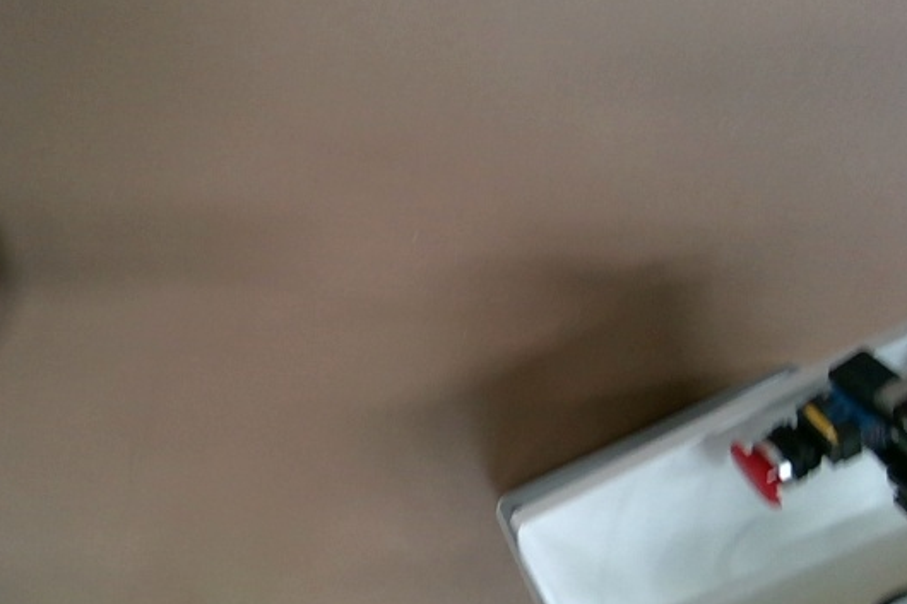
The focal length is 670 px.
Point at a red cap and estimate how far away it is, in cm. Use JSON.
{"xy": [753, 462], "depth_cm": 36.2}
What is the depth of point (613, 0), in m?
0.367
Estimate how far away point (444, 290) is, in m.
0.453
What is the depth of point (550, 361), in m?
0.506
